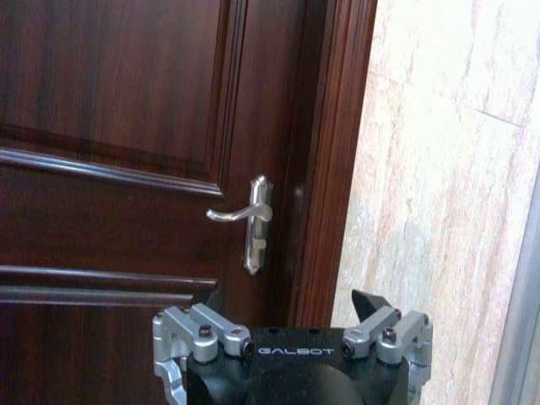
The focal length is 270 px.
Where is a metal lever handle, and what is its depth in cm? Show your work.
Location: (259, 210)
Endpoints: (206, 212), (272, 212)
Apparent span = 272 − 206 = 66 px
True span ≈ 11.5 cm
Distance = focal length × true span ÷ apparent span = 270 × 11.5 ÷ 66 = 47.0 cm
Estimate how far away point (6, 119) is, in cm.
40.3
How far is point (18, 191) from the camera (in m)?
0.415
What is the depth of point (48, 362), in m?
0.454
